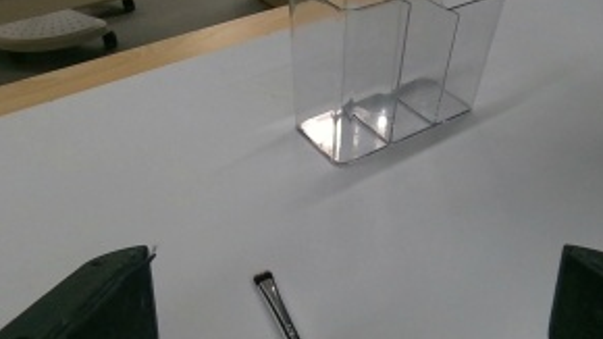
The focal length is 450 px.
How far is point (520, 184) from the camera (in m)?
0.285
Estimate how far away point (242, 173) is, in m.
0.299
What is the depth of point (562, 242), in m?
0.253
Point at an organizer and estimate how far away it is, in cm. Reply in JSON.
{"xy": [389, 44], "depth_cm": 25.1}
